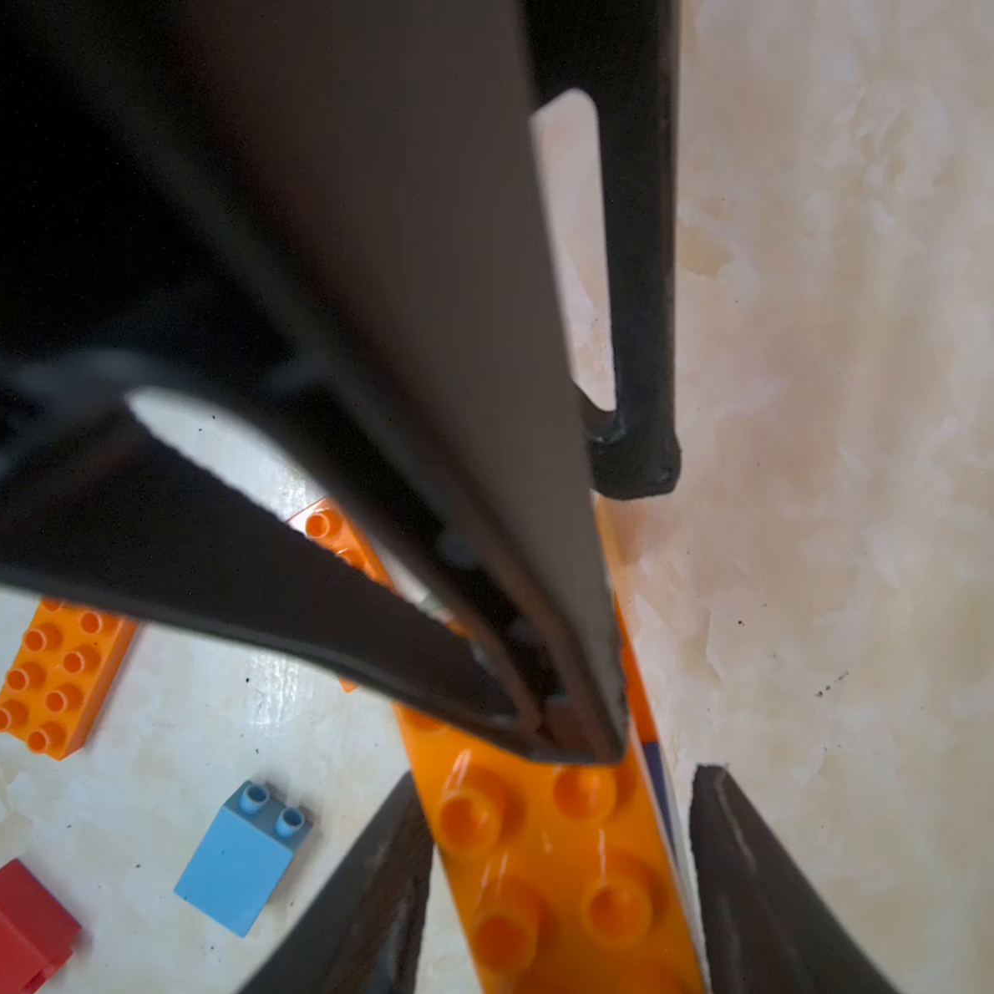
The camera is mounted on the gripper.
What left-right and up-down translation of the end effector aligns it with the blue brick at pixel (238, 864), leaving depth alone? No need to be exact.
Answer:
5 inches to the left, 5 inches down
